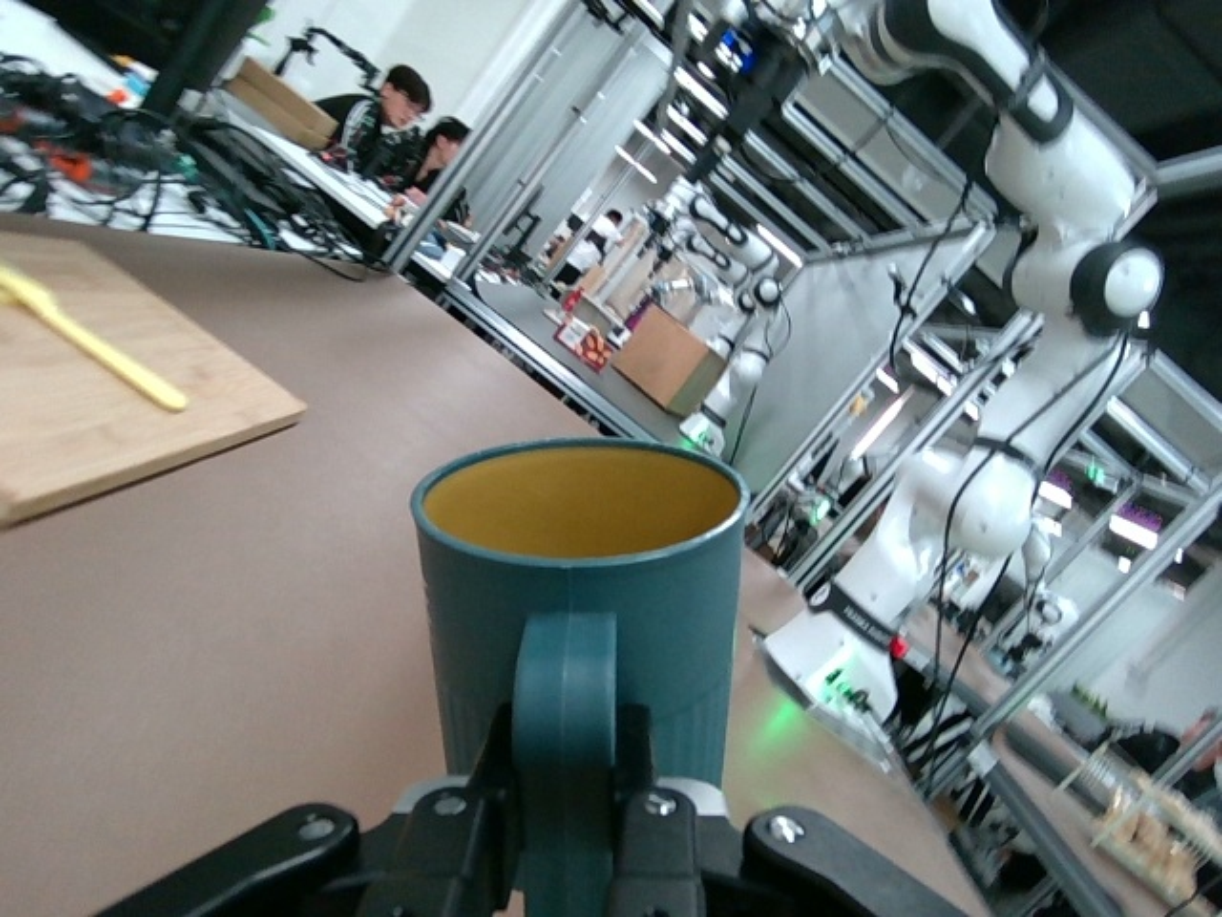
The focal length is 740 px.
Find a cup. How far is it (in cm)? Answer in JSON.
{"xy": [613, 600], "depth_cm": 14.5}
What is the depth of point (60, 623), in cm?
33.0
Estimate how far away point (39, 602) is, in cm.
33.3
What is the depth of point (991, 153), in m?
0.90
